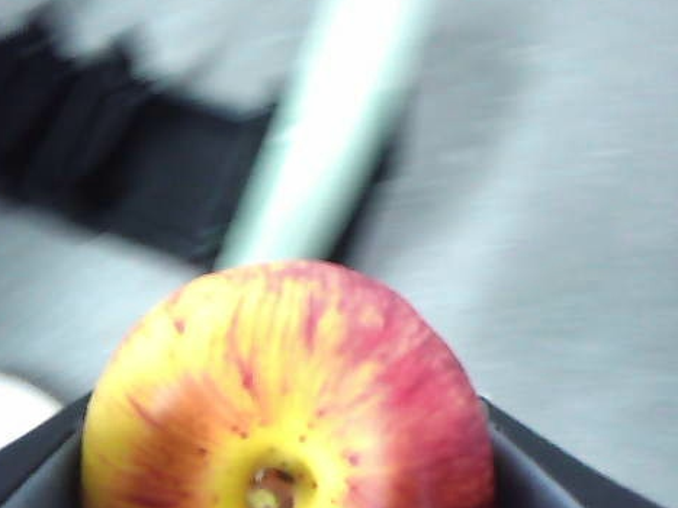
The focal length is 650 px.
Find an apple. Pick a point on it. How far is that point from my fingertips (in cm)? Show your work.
Where the fingertips would meet: pixel (295, 404), depth ≈ 13.4 cm
Apple: pixel (282, 424), depth ≈ 9.1 cm
Ahead = object depth − fingertip depth = 9.1 − 13.4 = -4.3 cm
Right of the fingertips ≈ -0.2 cm
Down from the fingertips ≈ -0.5 cm
Straight-line distance = √(ahead² + right² + down²) = √((-4.3)² + (-0.2)² + (-0.5)²) = 4.3 cm
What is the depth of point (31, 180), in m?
0.41
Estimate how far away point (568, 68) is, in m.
0.41
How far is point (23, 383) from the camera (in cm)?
38.9
